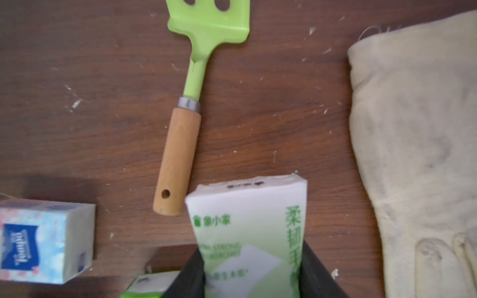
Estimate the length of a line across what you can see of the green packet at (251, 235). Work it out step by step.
Real span ≈ 4.3 cm
Edge pixels: (195, 235), (303, 235)
Apparent span = 303 - 195 = 108 px
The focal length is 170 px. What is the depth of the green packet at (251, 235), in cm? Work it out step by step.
Depth = focal length · real span / apparent span = 170 · 4.3 / 108 = 6.8 cm
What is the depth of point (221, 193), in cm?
6.4
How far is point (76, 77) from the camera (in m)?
0.16
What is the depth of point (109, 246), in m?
0.15
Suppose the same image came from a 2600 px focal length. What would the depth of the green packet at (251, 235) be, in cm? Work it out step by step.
Depth = focal length · real span / apparent span = 2600 · 4.3 / 108 = 103.5 cm
